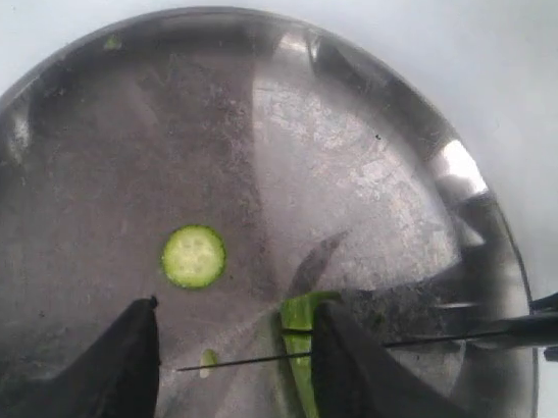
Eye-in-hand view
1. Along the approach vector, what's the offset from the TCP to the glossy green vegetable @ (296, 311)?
6.9 centimeters
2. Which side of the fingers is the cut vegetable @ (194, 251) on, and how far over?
left: 1.4 centimeters
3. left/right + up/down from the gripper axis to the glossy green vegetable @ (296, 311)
right: 2.4 centimeters, then down: 3.7 centimeters
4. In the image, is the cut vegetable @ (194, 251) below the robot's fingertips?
no
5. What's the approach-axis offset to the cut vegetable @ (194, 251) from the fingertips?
6.1 centimeters
